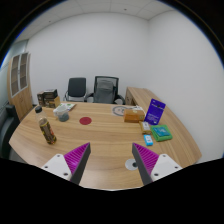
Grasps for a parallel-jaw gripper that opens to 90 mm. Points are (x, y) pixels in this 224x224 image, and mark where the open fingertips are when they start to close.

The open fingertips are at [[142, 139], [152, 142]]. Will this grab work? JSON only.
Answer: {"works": true}

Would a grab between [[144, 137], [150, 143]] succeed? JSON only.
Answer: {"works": false, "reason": "too_narrow"}

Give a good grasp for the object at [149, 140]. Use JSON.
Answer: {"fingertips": [[141, 140], [153, 140]]}

